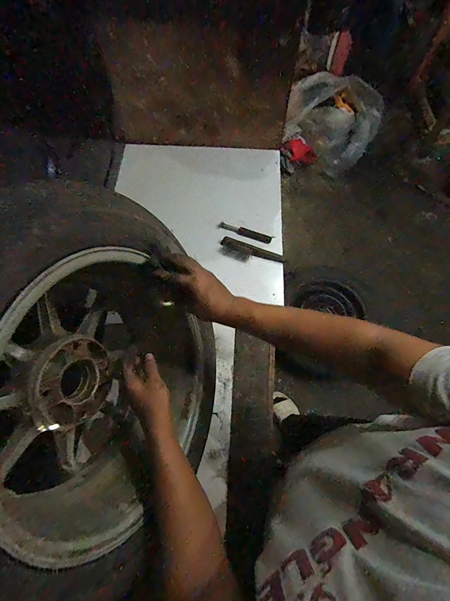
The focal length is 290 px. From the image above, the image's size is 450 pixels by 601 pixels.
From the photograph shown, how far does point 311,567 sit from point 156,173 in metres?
1.034

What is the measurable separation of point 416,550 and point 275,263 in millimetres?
725

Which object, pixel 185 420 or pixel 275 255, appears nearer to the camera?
pixel 185 420

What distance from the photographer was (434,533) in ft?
0.597

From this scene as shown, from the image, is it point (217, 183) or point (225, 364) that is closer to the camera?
point (225, 364)

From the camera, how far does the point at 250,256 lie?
0.861m

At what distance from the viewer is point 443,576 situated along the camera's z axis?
162mm

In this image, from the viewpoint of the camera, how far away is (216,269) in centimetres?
88.5

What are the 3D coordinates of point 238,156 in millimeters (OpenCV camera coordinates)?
(48, -498, 990)

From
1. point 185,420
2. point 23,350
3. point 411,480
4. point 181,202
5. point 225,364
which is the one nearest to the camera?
point 411,480

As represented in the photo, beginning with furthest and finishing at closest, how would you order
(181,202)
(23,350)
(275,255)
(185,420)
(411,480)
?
1. (181,202)
2. (275,255)
3. (185,420)
4. (23,350)
5. (411,480)

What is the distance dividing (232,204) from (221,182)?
0.297 feet

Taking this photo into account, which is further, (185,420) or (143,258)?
(185,420)

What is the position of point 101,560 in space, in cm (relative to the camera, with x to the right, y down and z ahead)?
(-15.0, 31.6, 34.8)

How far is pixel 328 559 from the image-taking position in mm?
215

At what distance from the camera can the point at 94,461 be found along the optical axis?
0.488m

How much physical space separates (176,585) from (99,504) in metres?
0.205

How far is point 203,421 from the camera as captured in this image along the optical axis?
1.952ft

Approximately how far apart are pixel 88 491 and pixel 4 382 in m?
0.220

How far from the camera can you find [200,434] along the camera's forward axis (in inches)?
22.79

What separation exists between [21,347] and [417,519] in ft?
1.668

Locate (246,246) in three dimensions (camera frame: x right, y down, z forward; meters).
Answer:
(0.066, -0.165, 0.873)

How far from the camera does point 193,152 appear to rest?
3.250 feet
